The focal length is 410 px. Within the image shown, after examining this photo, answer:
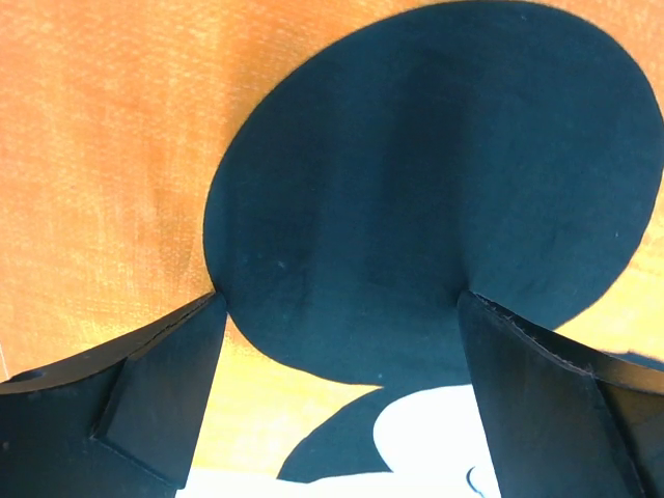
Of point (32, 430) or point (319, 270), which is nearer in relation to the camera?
point (32, 430)

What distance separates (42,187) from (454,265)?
13.2 cm

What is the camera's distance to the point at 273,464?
20.7cm

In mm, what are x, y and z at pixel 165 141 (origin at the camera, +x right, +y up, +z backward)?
(-48, 30, -114)

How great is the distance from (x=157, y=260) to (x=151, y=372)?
53 mm

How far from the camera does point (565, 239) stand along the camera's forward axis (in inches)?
5.14

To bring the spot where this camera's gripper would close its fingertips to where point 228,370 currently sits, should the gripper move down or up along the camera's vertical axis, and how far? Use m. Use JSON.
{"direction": "down", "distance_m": 0.031}

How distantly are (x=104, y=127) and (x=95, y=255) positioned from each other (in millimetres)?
46

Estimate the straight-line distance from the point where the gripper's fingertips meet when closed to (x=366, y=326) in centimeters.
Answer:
1.4

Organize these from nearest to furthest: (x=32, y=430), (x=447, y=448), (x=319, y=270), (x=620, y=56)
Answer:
(x=32, y=430), (x=620, y=56), (x=319, y=270), (x=447, y=448)

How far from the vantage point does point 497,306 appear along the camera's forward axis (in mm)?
123

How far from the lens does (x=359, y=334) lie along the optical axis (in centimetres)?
15.5

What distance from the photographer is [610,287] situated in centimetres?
14.1

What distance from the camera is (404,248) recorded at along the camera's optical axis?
5.19 inches

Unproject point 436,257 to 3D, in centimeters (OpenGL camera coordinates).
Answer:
(3.3, -0.3, -13.4)

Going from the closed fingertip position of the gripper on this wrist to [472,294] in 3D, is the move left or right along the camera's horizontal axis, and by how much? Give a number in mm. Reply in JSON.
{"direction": "right", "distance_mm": 45}

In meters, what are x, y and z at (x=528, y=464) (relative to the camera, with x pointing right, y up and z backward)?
(0.045, -0.050, -0.093)

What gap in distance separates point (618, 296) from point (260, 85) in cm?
14.0

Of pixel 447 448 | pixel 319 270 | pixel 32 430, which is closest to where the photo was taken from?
pixel 32 430

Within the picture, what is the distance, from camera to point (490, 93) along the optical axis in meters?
0.105

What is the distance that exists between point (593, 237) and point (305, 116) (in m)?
0.099

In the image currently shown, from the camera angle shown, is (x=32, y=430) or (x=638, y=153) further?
(x=638, y=153)

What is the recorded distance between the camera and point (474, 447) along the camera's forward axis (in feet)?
0.653

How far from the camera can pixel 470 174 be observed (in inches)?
4.61

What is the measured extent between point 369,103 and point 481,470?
19.8cm

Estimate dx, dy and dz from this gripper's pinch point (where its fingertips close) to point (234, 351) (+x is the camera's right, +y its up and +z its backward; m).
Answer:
(-0.042, -0.021, -0.011)

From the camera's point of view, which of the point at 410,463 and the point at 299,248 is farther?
the point at 410,463
